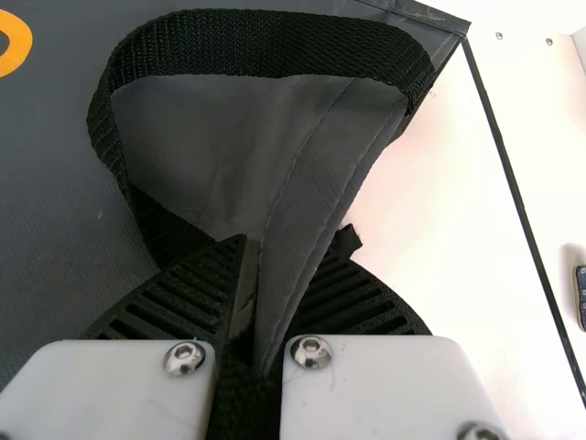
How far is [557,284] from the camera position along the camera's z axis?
0.480 m

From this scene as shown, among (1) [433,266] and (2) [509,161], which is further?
(2) [509,161]

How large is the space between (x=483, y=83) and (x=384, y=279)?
0.346 metres

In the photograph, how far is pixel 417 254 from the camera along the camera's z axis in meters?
0.392

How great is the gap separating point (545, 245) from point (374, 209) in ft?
0.942

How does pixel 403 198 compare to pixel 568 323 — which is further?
pixel 568 323

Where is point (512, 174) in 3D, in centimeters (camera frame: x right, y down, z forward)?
(30.5, -5.5, 49.3)

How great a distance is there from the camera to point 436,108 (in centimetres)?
45.8

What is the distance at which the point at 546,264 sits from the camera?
1.576 feet

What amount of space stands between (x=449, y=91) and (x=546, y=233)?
24.1cm

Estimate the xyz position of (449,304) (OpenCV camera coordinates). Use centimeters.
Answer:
(17.3, 10.0, 39.5)

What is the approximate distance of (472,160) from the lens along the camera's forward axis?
1.521 feet

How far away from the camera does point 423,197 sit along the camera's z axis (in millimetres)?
414

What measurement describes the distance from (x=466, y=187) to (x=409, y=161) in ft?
0.302

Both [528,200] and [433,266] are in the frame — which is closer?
[433,266]

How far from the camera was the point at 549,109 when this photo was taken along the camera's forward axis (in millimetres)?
569

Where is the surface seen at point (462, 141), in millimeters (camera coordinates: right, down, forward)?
(222, -95, 465)

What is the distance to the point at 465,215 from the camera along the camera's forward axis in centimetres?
43.6

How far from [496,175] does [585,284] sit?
20.0 centimetres

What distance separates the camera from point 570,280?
493mm

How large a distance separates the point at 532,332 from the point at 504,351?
59mm
